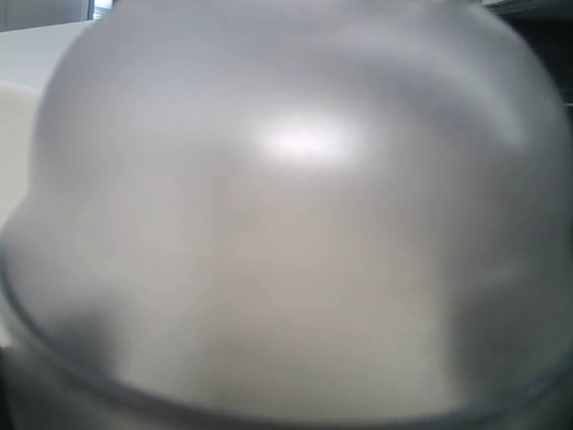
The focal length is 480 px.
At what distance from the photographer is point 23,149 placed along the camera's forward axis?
454mm

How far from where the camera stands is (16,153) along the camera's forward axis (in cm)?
44.1

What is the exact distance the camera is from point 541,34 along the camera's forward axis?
16.5cm

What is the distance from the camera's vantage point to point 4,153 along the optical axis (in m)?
0.44

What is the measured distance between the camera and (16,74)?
0.65 metres

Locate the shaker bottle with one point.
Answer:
(296, 218)
